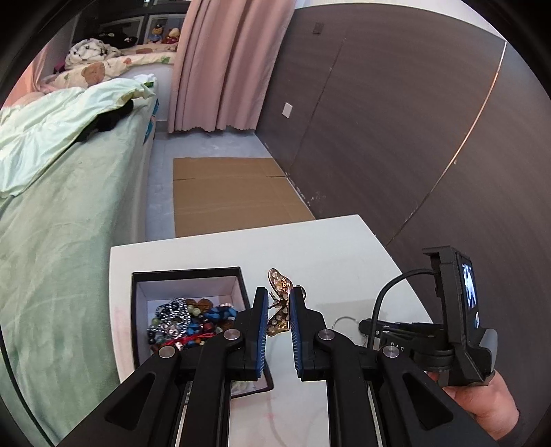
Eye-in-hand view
depth at pixel [390, 115]: 23.5 inches
distance between the black jewelry box @ [188, 273] and pixel [393, 275]: 12.6 inches
